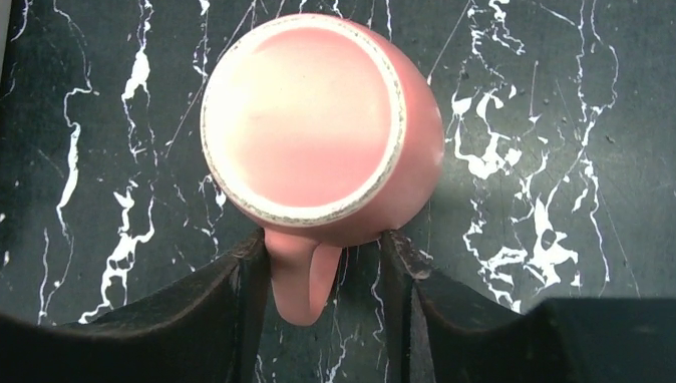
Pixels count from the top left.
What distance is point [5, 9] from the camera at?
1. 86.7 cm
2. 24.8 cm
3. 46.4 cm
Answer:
2
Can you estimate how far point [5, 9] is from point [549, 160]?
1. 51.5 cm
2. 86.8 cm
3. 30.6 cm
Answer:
3
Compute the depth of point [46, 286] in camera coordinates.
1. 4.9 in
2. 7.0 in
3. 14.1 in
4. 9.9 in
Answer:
4
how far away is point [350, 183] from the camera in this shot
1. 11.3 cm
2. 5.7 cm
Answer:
1
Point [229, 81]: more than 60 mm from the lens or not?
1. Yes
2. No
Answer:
1
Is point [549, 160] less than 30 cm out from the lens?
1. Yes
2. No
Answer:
1
